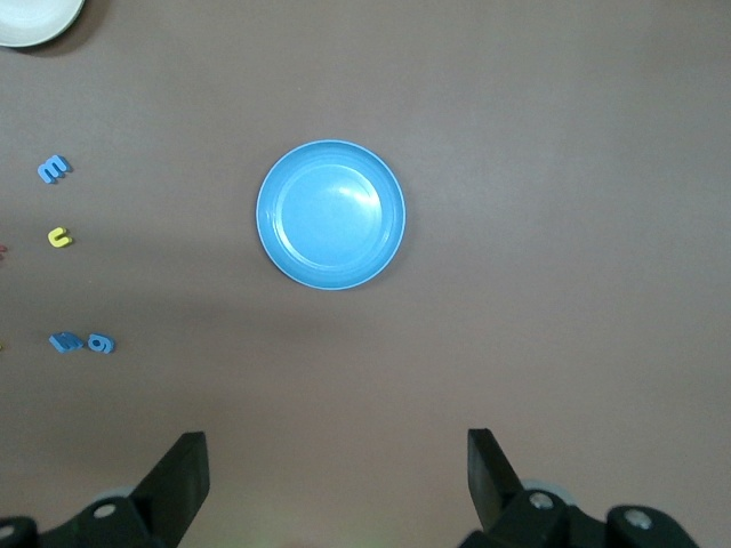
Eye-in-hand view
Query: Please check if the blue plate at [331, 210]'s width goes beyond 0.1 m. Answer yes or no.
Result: Yes
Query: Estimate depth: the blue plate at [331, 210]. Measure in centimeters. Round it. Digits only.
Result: 60
